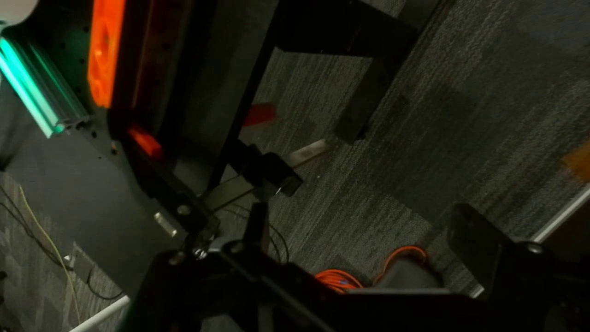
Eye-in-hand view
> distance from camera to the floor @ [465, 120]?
0.905 metres
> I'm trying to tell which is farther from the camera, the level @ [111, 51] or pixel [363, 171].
pixel [363, 171]
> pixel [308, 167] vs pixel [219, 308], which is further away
pixel [308, 167]
